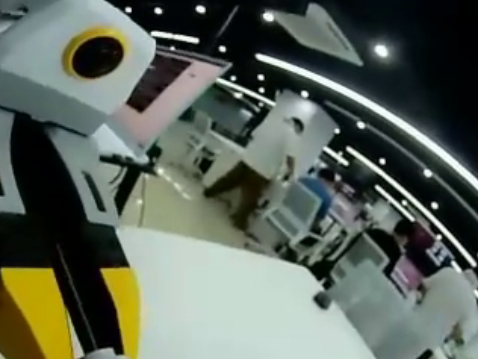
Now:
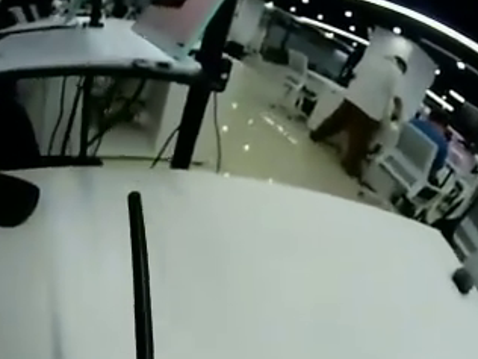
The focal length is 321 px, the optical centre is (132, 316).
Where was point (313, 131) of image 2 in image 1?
[208, 188]
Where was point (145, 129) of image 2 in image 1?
hidden
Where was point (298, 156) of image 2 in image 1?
[190, 211]
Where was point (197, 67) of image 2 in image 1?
[147, 160]
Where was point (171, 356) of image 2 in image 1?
hidden
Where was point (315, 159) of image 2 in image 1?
[206, 214]
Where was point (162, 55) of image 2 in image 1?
[128, 151]
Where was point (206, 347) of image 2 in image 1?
[149, 318]
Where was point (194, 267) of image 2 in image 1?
hidden
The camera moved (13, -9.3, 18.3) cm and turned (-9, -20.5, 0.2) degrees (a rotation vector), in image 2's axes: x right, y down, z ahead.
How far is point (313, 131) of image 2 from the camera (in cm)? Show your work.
Same point in image 1: (208, 188)
Lens distortion: too large to triangulate
Depth ≈ 263.4 cm
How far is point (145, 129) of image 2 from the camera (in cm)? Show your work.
Same point in image 1: hidden, so can't triangulate
Depth ≈ 191.2 cm
